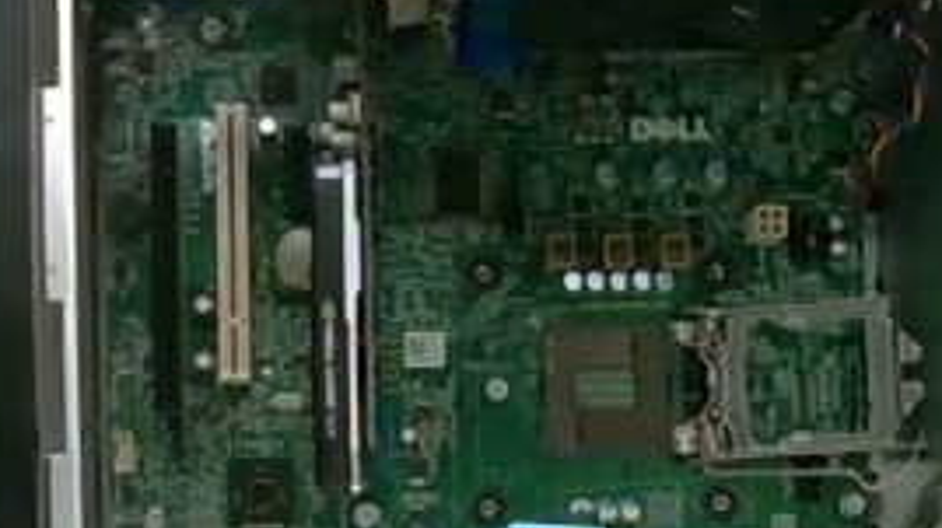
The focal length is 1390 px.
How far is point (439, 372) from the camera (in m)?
0.441
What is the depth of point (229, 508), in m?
0.434
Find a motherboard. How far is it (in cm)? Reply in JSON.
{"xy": [432, 298], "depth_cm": 44.1}
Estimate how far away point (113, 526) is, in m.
0.432
